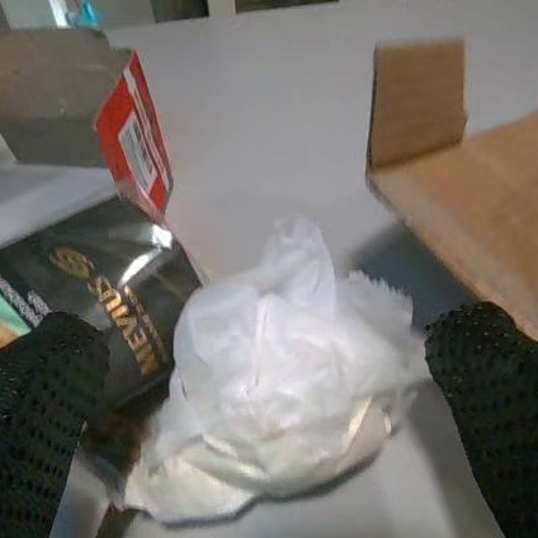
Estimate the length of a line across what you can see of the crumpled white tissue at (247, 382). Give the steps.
True size ≈ 4.4 cm
Edges: (175, 333), (362, 460)
Size in pixels = √((362 − 175)² + (460 − 333)²) = 226 px
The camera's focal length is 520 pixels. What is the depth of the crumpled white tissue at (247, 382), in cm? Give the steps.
Depth = focal length × true size / size in pixels = 520 × 4.4 / 226 = 10.1 cm
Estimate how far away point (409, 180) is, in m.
0.134
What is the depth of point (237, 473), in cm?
9.3
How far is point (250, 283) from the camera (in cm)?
11.3
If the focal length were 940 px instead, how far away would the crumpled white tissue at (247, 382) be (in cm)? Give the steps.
Depth = focal length × true size / size in pixels = 940 × 4.4 / 226 = 18.3 cm
